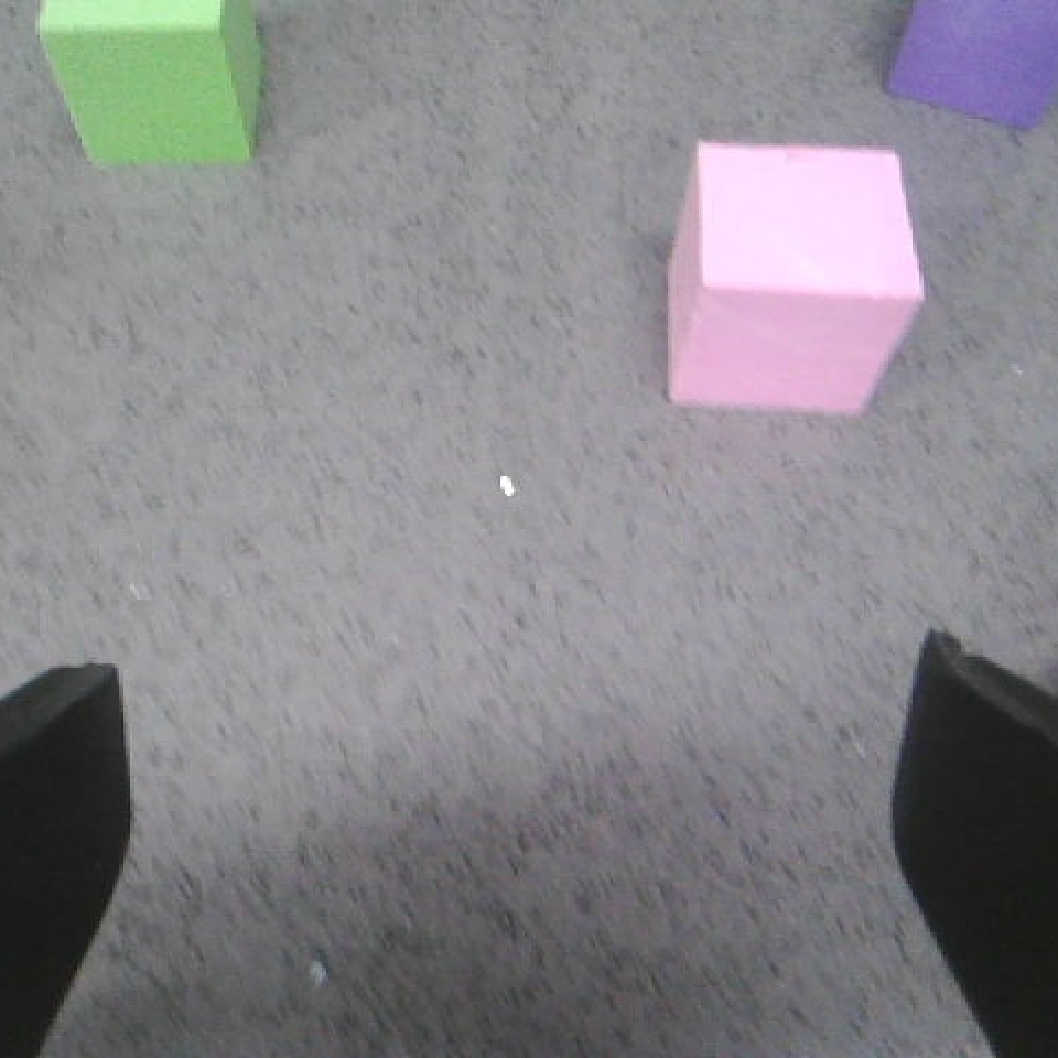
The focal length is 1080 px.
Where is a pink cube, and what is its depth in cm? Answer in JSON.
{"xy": [794, 270], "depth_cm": 30.9}
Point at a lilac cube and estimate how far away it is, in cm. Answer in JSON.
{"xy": [988, 60], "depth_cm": 41.0}
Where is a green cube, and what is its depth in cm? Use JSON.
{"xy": [157, 76], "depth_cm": 38.0}
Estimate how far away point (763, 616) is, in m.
0.317
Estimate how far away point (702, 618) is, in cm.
31.6
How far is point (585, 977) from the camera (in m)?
0.265
